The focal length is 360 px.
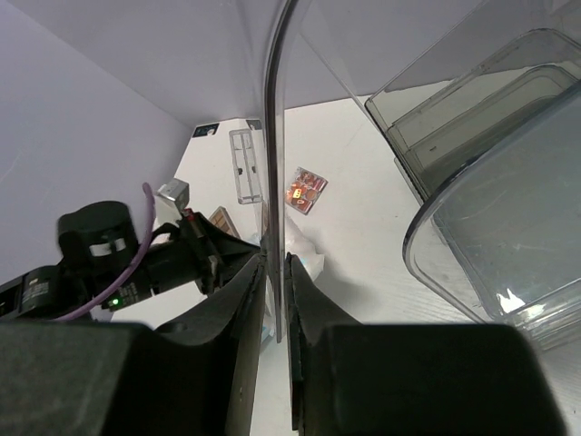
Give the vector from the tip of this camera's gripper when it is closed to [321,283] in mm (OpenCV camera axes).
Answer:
(51, 69, 359)

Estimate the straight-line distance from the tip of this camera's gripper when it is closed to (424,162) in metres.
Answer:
0.206

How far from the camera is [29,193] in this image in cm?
75.4

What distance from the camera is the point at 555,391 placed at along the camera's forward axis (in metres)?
0.307

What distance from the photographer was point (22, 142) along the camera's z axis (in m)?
0.737

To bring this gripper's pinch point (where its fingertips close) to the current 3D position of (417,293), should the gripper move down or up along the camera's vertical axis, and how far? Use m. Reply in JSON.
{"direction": "down", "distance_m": 0.066}

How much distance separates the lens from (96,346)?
3.2cm

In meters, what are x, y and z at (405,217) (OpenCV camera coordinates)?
(0.150, -0.008, 0.465)

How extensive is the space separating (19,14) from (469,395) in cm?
99.2

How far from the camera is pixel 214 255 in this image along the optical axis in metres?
0.414

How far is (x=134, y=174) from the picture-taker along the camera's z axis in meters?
0.905

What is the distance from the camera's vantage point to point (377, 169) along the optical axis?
52.6 cm

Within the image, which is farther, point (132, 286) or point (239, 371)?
point (132, 286)

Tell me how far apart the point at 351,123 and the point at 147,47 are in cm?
43.8

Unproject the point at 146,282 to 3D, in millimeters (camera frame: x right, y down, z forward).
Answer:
(-160, 65, 394)

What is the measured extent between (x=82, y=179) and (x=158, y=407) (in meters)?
0.920

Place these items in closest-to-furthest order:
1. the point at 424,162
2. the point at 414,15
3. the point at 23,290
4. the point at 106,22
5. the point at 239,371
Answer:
the point at 239,371, the point at 424,162, the point at 23,290, the point at 414,15, the point at 106,22

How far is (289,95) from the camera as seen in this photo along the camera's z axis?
0.687m

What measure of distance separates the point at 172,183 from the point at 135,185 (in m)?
0.497

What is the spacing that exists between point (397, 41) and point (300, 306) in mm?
494

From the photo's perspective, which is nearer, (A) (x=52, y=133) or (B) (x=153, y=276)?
(B) (x=153, y=276)

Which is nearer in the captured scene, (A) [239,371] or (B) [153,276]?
(A) [239,371]

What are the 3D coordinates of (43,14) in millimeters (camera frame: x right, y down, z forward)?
(-500, -420, 710)

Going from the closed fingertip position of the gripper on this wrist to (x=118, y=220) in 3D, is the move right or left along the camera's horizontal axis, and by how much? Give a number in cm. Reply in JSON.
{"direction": "left", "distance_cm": 16.4}

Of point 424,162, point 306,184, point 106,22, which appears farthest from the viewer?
point 106,22

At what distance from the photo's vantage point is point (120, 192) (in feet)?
2.899

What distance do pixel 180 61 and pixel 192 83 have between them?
2.57 inches
